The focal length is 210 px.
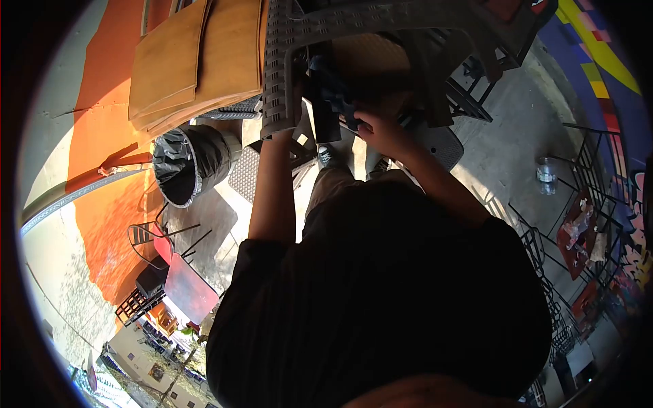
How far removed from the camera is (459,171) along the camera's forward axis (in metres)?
1.42

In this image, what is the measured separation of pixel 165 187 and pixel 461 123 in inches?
92.25

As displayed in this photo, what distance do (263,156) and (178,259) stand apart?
1629mm

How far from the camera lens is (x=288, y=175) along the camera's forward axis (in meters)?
0.42

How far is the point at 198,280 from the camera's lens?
4.553 feet

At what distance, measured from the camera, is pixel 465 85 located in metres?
1.14

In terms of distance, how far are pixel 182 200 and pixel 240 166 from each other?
62.7 centimetres

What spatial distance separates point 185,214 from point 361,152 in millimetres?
2129

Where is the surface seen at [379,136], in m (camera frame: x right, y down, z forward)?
(0.080, -0.137, 0.414)

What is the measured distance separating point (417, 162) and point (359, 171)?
1.13m

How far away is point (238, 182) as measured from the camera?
1088mm

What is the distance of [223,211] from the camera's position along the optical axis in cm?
188.5

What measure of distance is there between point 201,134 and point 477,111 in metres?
1.57

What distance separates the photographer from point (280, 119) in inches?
9.13

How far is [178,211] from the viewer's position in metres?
2.00

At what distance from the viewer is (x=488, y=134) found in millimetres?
1278

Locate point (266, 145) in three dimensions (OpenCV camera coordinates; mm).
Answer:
(-149, -115, 393)

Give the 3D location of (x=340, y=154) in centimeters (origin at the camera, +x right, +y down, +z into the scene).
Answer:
(0.4, -35.0, 150.5)
